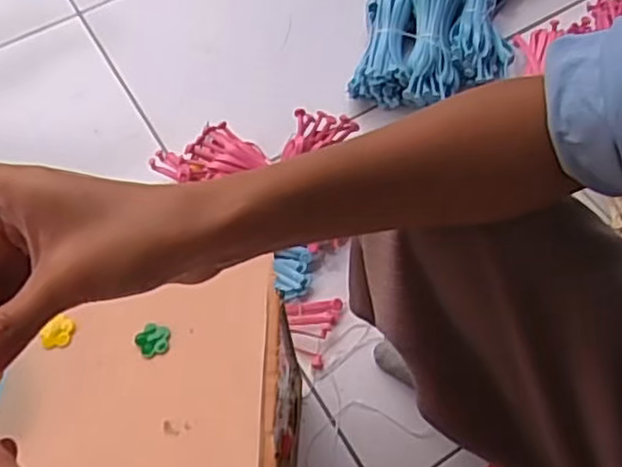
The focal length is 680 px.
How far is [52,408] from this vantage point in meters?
0.461

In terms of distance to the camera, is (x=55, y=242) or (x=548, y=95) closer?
(x=55, y=242)

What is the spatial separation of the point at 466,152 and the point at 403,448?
428 mm

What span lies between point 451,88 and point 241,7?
1.235ft

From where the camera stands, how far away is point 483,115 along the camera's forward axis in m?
0.326

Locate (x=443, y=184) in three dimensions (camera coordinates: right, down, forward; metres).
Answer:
(0.063, -0.023, 0.318)

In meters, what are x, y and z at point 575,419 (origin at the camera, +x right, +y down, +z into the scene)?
(0.165, 0.115, 0.423)

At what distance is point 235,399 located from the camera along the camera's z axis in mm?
464

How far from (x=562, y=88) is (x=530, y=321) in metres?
0.148

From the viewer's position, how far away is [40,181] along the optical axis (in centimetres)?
26.9

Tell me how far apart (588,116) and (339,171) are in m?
0.123

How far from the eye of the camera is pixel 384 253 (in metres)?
0.384

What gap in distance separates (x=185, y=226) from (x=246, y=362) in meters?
0.223

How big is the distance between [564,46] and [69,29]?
82.1cm

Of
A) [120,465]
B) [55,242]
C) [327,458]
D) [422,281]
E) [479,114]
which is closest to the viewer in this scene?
[55,242]

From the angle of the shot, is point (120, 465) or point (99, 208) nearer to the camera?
point (99, 208)

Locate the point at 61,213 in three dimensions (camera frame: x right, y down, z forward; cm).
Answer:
(-9.5, -0.8, 26.4)

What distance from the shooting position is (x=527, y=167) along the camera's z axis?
0.331 m

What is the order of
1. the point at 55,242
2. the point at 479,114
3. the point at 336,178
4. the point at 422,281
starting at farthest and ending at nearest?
the point at 422,281
the point at 479,114
the point at 336,178
the point at 55,242

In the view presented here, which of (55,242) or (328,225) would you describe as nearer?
(55,242)

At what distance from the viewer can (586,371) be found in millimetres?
415

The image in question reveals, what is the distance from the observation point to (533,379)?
0.417 meters

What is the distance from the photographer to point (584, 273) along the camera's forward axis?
0.394m
